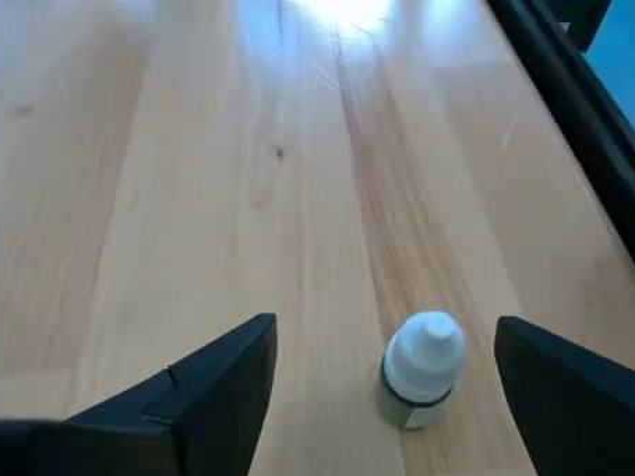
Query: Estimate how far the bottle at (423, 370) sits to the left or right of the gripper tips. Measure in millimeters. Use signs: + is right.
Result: 7
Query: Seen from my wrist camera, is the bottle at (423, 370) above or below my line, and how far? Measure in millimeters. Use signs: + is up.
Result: -1
